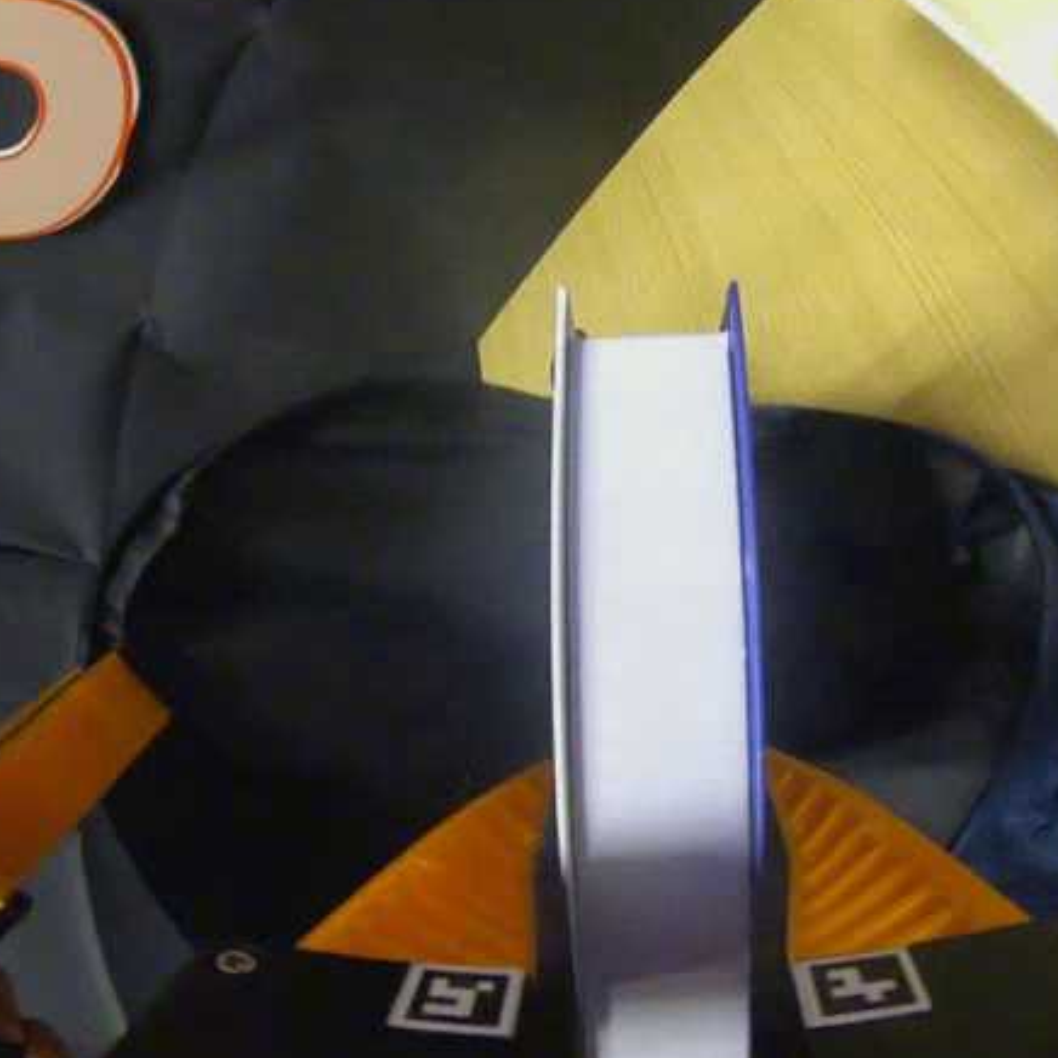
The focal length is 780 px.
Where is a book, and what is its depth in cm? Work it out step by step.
Position in the image: (658, 595)
Edge pixels: (553, 694), (757, 688)
Size in pixels = sqrt((757 - 553)^2 + (694 - 688)^2) = 204 px
Actual size ≈ 3.9 cm
Distance = focal length * actual size / size in pixels = 780 * 3.9 / 204 = 14.9 cm
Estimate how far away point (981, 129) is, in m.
0.352
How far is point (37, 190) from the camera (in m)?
0.406
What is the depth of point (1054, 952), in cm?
6.1
